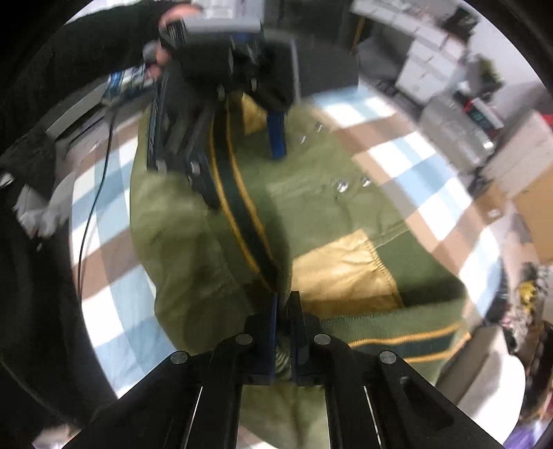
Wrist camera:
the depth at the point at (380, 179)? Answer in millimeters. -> 300 millimeters
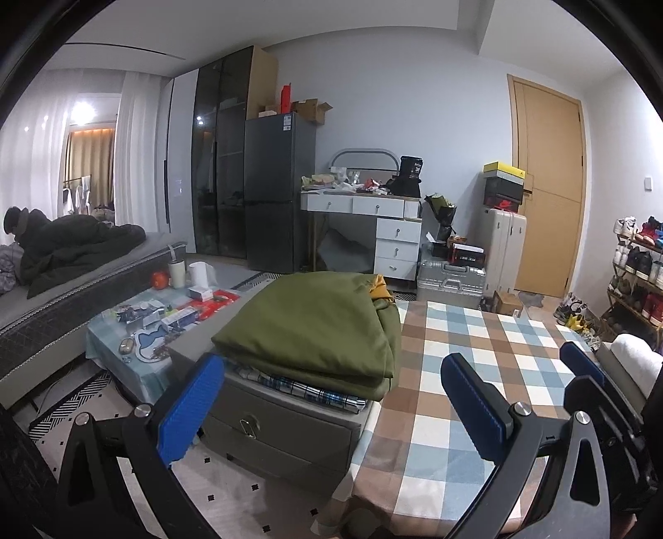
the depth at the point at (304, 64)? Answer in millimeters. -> 1856 millimeters
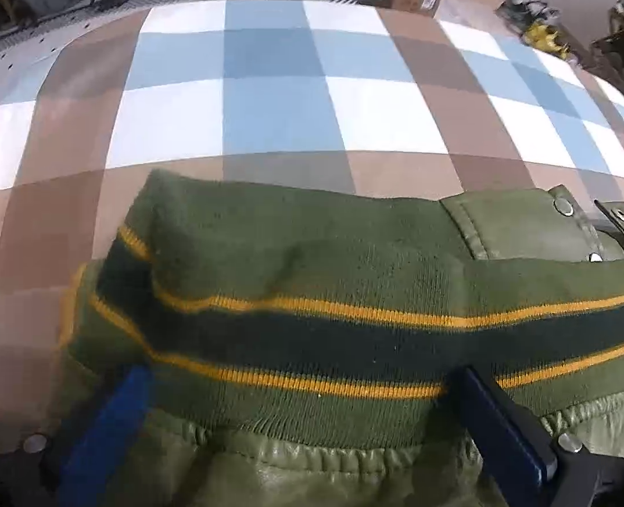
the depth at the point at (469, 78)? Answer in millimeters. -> 270 millimeters
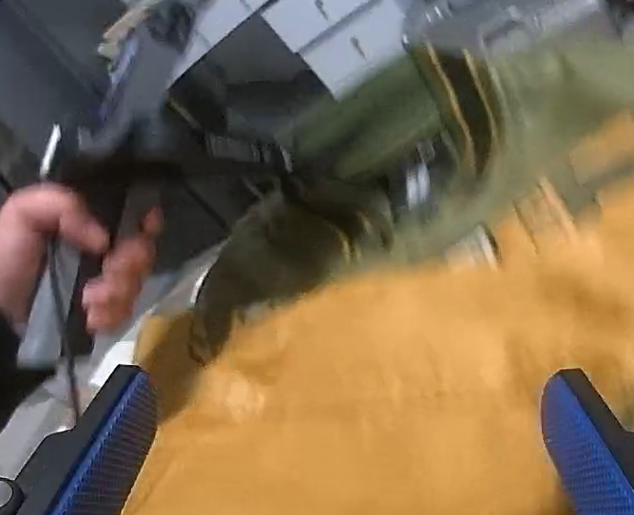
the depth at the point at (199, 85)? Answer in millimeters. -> 1986 millimeters
